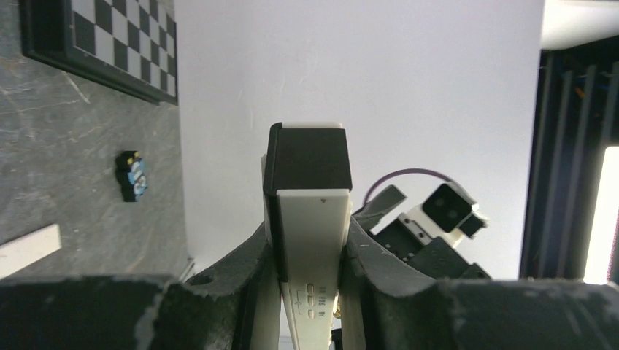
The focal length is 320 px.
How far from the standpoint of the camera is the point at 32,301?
33 mm

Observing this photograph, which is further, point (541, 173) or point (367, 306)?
point (541, 173)

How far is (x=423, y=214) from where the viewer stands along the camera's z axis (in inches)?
13.40

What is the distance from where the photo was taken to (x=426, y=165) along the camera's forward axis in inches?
33.51

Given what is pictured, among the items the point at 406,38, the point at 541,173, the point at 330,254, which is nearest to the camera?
the point at 330,254

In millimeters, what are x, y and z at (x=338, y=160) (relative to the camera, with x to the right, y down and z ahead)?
(7, -5, 90)

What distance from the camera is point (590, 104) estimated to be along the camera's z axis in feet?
6.231

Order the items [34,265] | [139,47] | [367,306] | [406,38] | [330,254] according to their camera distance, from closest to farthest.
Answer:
1. [367,306]
2. [330,254]
3. [34,265]
4. [139,47]
5. [406,38]

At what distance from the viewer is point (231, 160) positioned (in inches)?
31.47

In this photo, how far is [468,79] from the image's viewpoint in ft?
2.710

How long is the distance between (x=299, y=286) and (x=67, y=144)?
370mm

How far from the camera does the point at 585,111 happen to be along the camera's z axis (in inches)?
75.57

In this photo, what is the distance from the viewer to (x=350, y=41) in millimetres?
786

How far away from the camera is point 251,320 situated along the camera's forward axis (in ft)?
0.201

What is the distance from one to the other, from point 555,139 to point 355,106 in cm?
200.2

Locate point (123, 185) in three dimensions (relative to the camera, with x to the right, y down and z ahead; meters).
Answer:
(-0.282, 0.014, 0.464)

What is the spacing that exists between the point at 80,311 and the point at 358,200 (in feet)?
2.726

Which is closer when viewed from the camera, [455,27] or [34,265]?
[34,265]

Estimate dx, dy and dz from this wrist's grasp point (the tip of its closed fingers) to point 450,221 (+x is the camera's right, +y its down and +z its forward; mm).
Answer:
(144, 29, 179)

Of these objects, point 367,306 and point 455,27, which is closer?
point 367,306

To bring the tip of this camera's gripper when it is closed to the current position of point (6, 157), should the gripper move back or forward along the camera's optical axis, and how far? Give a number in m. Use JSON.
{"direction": "forward", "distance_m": 0.128}

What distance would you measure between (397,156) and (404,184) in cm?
7.8

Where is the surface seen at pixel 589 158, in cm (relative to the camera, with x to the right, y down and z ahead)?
(173.0, -10.9, 196.4)

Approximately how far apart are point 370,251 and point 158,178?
607mm

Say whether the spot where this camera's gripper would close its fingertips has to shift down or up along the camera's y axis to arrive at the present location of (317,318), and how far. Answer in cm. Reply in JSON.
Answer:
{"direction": "down", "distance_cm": 4.5}

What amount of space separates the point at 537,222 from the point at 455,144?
1.857 m

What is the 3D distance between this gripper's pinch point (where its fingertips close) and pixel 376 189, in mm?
720
